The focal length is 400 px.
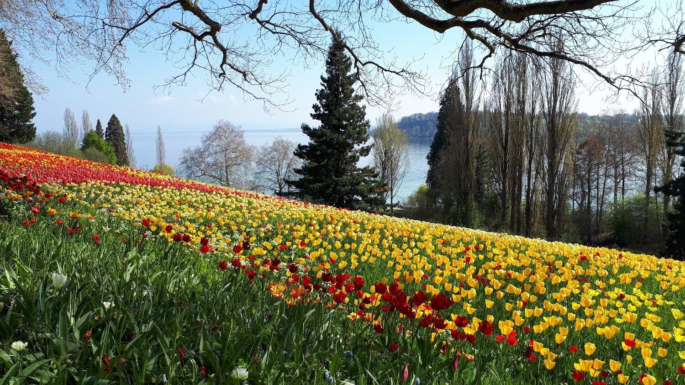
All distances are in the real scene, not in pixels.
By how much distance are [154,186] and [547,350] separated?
881cm

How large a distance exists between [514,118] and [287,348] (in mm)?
19626

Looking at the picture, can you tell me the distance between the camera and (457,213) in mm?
22375

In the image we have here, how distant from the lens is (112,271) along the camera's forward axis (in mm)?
2537

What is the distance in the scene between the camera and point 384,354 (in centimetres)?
219

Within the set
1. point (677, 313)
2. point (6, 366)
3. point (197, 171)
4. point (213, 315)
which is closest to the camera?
point (6, 366)

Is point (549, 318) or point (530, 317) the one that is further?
point (530, 317)

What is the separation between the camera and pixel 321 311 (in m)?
2.38

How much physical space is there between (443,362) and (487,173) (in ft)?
92.7

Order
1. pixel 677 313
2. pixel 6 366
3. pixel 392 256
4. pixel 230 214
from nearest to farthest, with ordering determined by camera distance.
1. pixel 6 366
2. pixel 677 313
3. pixel 392 256
4. pixel 230 214

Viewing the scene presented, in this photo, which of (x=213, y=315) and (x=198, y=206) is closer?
(x=213, y=315)

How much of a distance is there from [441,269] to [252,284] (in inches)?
96.3

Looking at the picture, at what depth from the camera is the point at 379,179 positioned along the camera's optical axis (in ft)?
80.9

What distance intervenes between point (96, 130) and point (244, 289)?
56.7 meters

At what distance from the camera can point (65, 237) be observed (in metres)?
3.62

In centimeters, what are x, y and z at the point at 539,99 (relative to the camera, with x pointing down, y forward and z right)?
(-440, 1880, 931)

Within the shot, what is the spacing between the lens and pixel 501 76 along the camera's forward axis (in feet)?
17.2

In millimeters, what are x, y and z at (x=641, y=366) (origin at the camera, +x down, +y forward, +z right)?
(1145, 2611, 1962)

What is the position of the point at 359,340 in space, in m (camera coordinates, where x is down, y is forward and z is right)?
(0.88, 2.35, 0.10)

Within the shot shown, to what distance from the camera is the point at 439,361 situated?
6.59ft

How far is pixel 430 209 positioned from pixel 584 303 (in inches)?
989

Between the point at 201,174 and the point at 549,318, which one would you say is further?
the point at 201,174

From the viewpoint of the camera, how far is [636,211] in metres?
23.2
